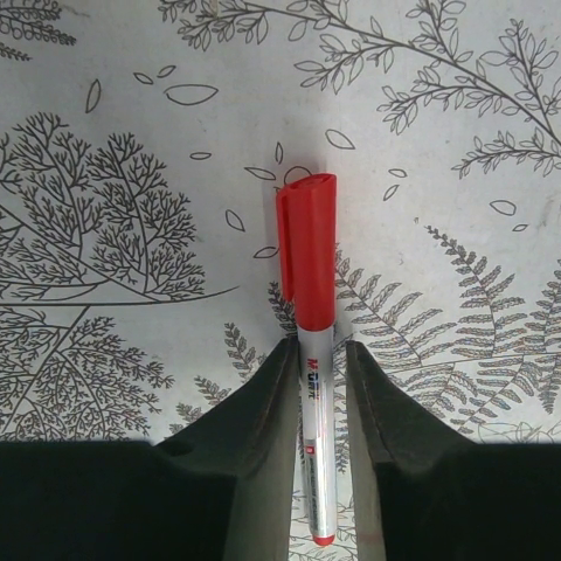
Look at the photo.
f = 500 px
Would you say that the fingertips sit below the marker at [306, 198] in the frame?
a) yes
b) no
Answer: a)
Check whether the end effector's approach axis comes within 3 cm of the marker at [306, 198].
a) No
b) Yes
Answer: a)
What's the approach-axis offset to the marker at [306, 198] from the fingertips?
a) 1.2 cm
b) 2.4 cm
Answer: a)
